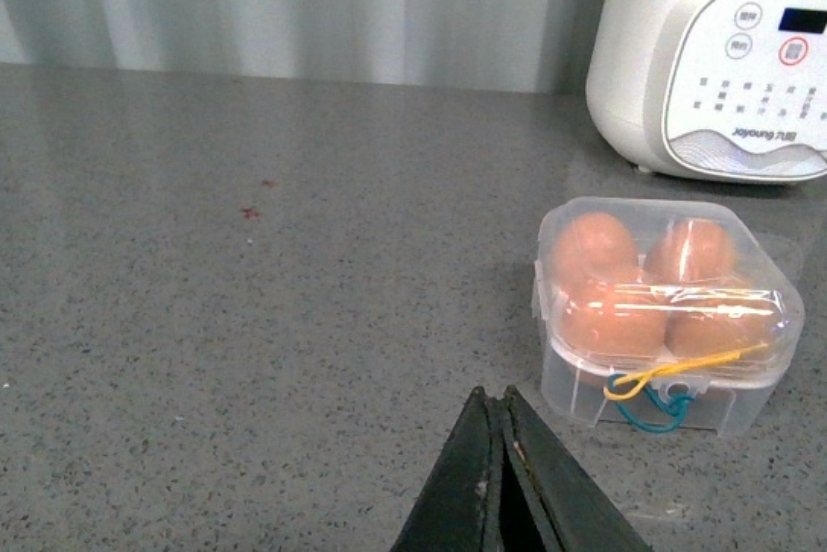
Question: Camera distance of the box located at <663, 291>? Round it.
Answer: 23 cm from the camera.

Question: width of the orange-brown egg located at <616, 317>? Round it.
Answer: Just about 4 cm.

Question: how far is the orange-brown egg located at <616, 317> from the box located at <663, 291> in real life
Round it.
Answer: My estimate is 2 cm.

